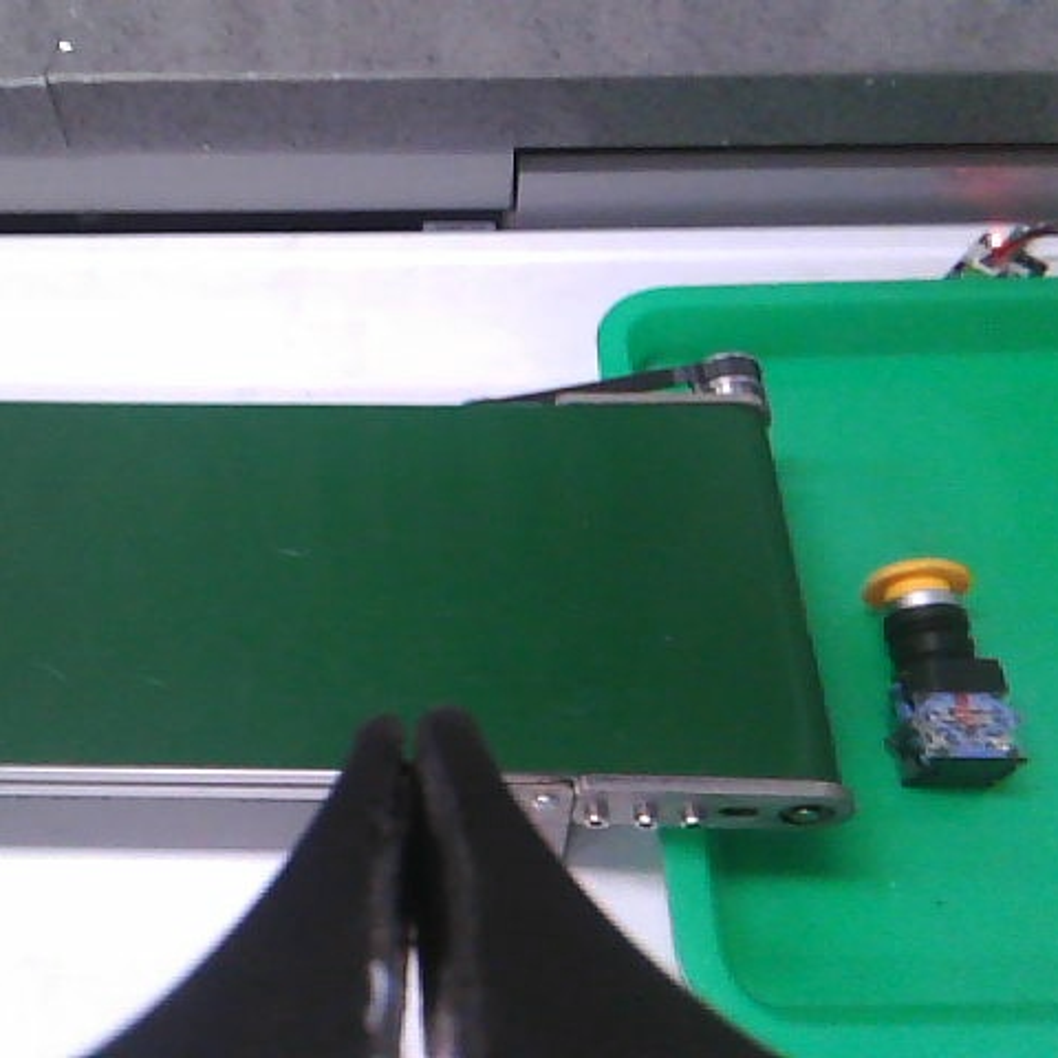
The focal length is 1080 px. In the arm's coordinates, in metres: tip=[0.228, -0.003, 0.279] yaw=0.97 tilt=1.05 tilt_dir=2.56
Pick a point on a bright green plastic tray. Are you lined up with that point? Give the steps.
Bright green plastic tray: pixel (1015, 929)
Going straight down, the gripper lands: below the picture
Gap right in the picture ~ 0.177 m
Gap up in the picture ~ 0.069 m
Picture right, in the arm's axes = (cos(yaw), sin(yaw)) = (cos(0.97), sin(0.97)) = (0.565, 0.825)
Picture up, in the arm's axes = (-sin(yaw), cos(yaw)) = (-0.825, 0.565)
Move = gap right * picture right + gap up * picture up = 0.177 * (0.565, 0.825) + 0.069 * (-0.825, 0.565) = (0.043, 0.185) m
New position = tip + move = (0.228, -0.003) + (0.043, 0.185) = (0.271, 0.182) m
Distance to move = sqrt(0.043**2 + 0.185**2) = 0.190 m
Lined up (within 0.02 m)? 0.190 >= 0.02, so no
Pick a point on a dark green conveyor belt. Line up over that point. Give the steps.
Dark green conveyor belt: pixel (245, 583)
Going straight down, the gripper lands: below the picture
Gap right in the picture ~ -0.070 m
Gap up in the picture ~ 0.166 m
Picture right, in the arm's axes = (cos(yaw), sin(yaw)) = (cos(0.97), sin(0.97)) = (0.565, 0.825)
Picture up, in the arm's axes = (-sin(yaw), cos(yaw)) = (-0.825, 0.565)
Move = gap right * picture right + gap up * picture up = -0.070 * (0.565, 0.825) + 0.166 * (-0.825, 0.565) = (-0.176, 0.036) m
New position = tip + move = (0.228, -0.003) + (-0.176, 0.036) = (0.052, 0.033) m
Distance to move = sqrt((-0.176)**2 + 0.036**2) = 0.180 m
Lined up to begin with (within 0.02 m)? 0.180 >= 0.02, so no
